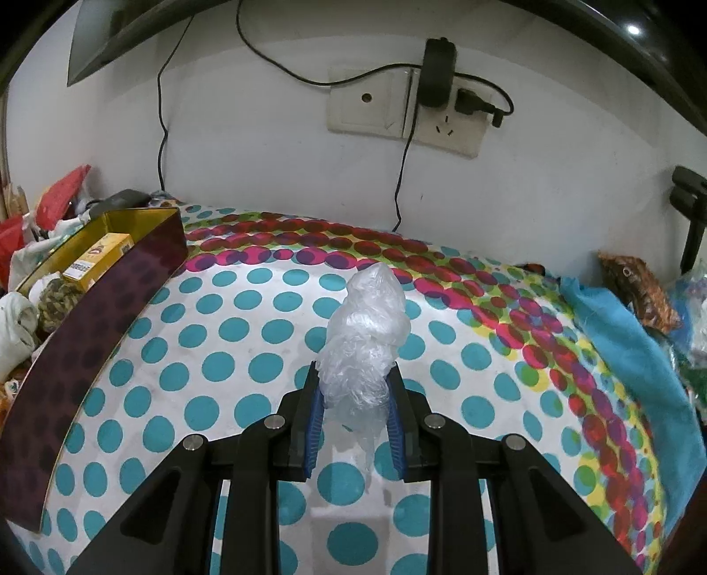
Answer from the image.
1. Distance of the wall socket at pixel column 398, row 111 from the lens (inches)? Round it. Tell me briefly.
Somewhere near 9 inches.
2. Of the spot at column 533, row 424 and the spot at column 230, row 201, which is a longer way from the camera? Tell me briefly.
the spot at column 230, row 201
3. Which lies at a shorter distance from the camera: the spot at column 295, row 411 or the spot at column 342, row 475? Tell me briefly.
Should be the spot at column 295, row 411.
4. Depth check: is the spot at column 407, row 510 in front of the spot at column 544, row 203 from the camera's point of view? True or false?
true
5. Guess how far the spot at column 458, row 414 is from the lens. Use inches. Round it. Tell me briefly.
It's roughly 6 inches from the lens.
